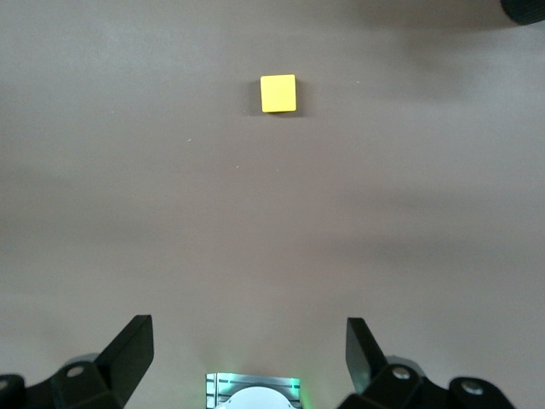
[request] Tell me how far it is between the surface at (266,164) and the block seen at (278,93). In centimetres, please. Write numbers in words.
[reply] twelve centimetres
[request] How far off is the surface at (263,360) from whoever took this picture (centimetres)? Write numbers in words.
[reply] sixty-six centimetres
[request] How much distance lies between the surface at (102,195) and the surface at (370,228), point to point (centimetres)? Write numbers in words.
[reply] forty-seven centimetres
[request] Measured from the camera, is the block seen at (278,93) farther than the surface at (102,195)? Answer yes or no.
[reply] no
[request] Give me the depth of the surface at (370,228). In centimetres, please. Write numbers in words.
[reply] fifty-seven centimetres
[request] Looking at this photo, what's the depth of the surface at (210,36) (centimetres)? Write numbers in words.
[reply] forty-nine centimetres
[request] depth of the surface at (266,164)
In centimetres, please. Write numbers in words.
[reply] fifty-five centimetres
[request] From the camera's point of view, which is nearer: the surface at (105,325) or the surface at (514,123)?
[reply] the surface at (514,123)
